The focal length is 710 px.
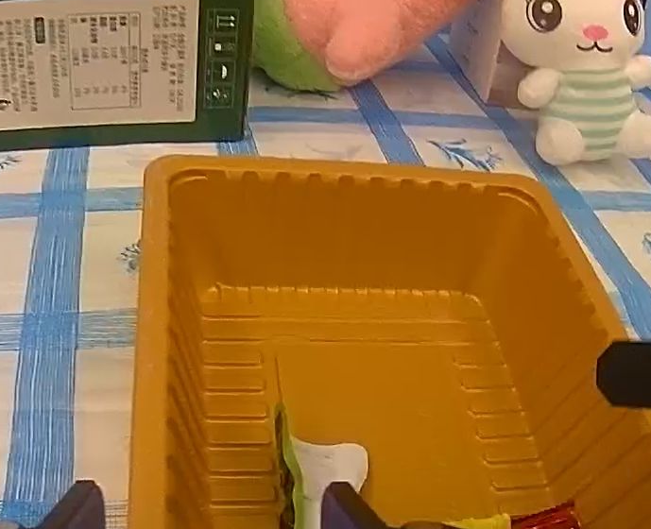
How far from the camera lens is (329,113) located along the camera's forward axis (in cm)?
55.0

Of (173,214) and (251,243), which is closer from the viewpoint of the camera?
(173,214)

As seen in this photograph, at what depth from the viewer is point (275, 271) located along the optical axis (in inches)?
14.58

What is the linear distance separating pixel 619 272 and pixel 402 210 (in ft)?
0.587

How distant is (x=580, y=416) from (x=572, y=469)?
2.5 cm

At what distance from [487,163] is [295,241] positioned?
0.220m

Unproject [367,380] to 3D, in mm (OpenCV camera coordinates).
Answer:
(21, 55, 339)

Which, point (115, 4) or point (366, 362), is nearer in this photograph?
point (366, 362)

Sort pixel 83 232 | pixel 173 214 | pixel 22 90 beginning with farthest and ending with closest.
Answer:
pixel 22 90 > pixel 83 232 > pixel 173 214

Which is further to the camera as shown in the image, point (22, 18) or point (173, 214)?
point (22, 18)

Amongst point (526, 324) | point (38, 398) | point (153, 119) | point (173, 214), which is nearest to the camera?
point (38, 398)

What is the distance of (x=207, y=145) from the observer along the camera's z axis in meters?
0.485

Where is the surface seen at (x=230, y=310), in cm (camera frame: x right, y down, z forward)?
(-4.9, 2.3, 35.8)

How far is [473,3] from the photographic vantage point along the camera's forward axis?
0.595 metres

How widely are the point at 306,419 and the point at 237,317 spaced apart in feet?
0.226

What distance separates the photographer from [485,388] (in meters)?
0.349

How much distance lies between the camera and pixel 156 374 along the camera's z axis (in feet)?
0.797

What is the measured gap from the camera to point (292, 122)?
0.529 m

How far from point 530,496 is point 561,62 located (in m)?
0.339

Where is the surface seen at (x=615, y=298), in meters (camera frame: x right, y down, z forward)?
(0.186, 0.018, 0.425)

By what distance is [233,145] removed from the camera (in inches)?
19.34

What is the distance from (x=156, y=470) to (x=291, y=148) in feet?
1.059

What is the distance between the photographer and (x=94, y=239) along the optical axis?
391 mm
